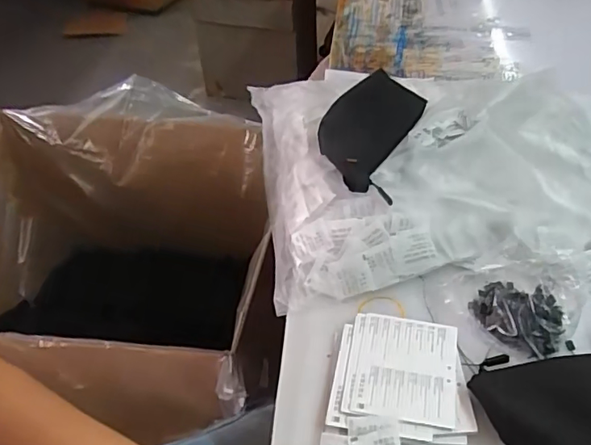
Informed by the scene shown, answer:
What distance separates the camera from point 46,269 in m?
1.222

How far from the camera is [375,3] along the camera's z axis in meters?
1.074

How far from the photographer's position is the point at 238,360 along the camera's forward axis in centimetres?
70.8

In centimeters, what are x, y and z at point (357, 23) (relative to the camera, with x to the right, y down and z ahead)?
(12.6, -40.5, 101.4)

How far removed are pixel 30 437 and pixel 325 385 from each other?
0.237 metres

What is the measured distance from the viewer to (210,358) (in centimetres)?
70.4

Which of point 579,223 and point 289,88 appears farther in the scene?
point 289,88

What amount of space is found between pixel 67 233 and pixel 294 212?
82.3 cm

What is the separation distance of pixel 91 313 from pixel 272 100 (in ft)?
2.385

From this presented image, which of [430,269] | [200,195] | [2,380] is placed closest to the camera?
[2,380]

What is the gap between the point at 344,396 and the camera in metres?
0.454

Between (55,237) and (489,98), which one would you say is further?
(55,237)

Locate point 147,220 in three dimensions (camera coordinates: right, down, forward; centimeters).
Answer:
(-32.5, -0.8, 121.0)

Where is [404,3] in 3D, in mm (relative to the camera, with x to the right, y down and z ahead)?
(244, -492, 1108)

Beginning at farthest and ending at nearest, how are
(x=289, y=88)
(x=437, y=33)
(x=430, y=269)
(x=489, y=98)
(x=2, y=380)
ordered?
1. (x=437, y=33)
2. (x=289, y=88)
3. (x=489, y=98)
4. (x=430, y=269)
5. (x=2, y=380)

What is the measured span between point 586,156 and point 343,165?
344 mm

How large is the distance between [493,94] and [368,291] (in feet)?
1.140

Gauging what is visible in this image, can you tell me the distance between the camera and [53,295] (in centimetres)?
120.5

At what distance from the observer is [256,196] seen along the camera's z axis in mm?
1105

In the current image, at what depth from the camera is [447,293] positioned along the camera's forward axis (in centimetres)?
51.9

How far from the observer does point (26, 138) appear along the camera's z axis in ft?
3.717

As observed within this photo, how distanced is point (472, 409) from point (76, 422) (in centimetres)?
30.8
